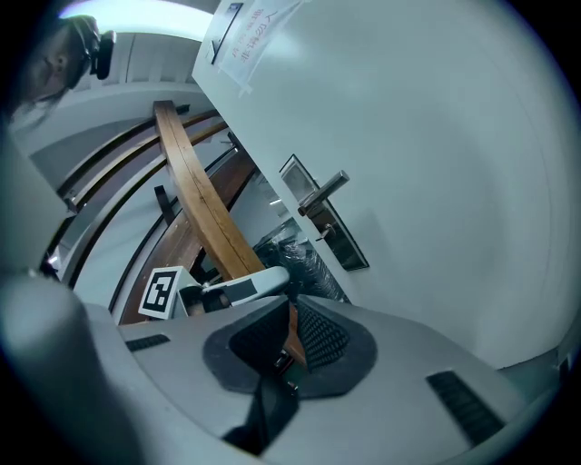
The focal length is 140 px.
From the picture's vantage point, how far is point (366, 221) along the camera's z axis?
0.276 metres

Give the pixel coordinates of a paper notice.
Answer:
(247, 39)

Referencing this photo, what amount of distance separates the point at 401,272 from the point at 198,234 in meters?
0.775

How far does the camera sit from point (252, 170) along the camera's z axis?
1.096m

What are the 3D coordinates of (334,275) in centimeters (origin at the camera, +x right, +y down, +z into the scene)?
(13.6, 14.1, 40.9)

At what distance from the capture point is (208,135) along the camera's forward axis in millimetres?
822

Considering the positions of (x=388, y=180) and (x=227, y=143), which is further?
(x=227, y=143)

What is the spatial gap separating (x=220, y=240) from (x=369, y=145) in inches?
23.28

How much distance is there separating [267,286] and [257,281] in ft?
0.042

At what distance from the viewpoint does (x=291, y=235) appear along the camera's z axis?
1038 millimetres

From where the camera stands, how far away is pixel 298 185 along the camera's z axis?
339 millimetres

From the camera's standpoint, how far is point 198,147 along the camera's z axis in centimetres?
229.0

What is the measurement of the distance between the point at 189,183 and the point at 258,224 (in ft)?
7.267

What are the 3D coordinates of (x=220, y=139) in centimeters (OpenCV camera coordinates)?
(-173.8, -223.4, 275.5)

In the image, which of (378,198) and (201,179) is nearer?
(378,198)

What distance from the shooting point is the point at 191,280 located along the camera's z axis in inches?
5.49

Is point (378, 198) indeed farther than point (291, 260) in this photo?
No

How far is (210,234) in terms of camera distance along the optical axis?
526 mm
